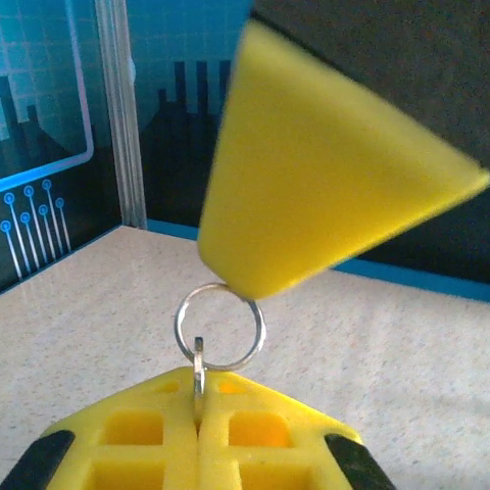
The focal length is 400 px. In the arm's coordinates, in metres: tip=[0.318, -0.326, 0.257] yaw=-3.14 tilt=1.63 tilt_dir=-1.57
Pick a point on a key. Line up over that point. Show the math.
Key: pixel (200, 375)
Spot straight below the gripper: below the image
Gap right in the image: about 0.001 m
Gap up in the image: about -0.006 m (as if seen from straight overhead; perspective puts the point's pixel above the landing spot)
Image right, in the arm's axes = (cos(yaw), sin(yaw)) = (cos(-3.14), sin(-3.14)) = (-1.000, -0.002)
Image up, in the arm's axes = (-sin(yaw), cos(yaw)) = (0.002, -1.000)
Move = gap right * image right + gap up * image up = 0.001 * (-1.000, -0.002) + (-0.006) * (0.002, -1.000) = (-0.001, 0.006) m
Target = tip + move = (0.318, -0.326) + (-0.001, 0.006) = (0.317, -0.320) m
Length of the move = sqrt((-0.001)^2 + 0.006^2) = 0.006 m
Already lined up (within 0.02 m)? 0.006 < 0.02, so yes
